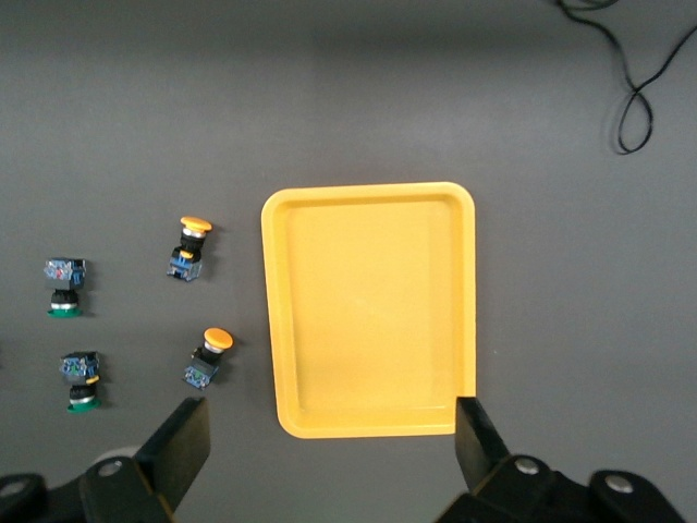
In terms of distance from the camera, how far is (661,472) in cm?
59.0

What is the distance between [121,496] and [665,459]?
0.734m

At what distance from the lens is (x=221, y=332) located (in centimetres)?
57.6

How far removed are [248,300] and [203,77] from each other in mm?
294

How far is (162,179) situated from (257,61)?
0.196 meters

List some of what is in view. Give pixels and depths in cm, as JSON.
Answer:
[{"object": "yellow tray", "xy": [371, 312], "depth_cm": 56.8}, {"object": "yellow buttons", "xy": [190, 250], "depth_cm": 54.0}]

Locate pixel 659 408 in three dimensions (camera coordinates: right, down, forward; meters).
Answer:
(0.425, 0.200, 0.576)

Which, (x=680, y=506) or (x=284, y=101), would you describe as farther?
(x=680, y=506)

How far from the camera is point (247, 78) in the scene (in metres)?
0.531

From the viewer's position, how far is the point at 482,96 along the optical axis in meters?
0.524

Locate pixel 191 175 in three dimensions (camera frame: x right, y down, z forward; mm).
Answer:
(-211, -115, 553)

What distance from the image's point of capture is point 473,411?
0.134m

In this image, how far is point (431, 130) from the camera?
0.532m

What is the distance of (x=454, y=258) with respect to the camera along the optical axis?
55.1cm

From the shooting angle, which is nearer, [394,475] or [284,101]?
[284,101]

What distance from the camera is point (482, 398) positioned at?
0.584 meters

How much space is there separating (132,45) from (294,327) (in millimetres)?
419
